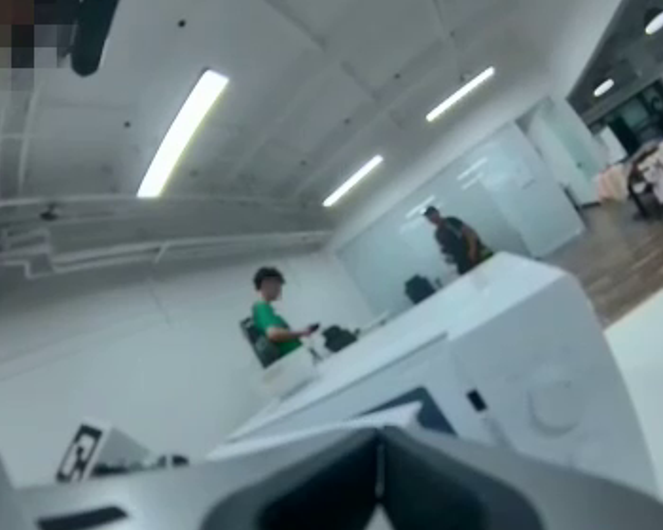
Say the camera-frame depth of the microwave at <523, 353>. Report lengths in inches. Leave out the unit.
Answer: 6
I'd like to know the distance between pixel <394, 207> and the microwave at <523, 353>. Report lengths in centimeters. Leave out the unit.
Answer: 537
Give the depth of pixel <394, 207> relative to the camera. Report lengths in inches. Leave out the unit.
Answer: 208
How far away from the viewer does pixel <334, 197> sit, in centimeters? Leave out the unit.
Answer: 475
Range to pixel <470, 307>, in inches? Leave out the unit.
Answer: 9
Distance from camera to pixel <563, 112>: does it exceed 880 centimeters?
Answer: No
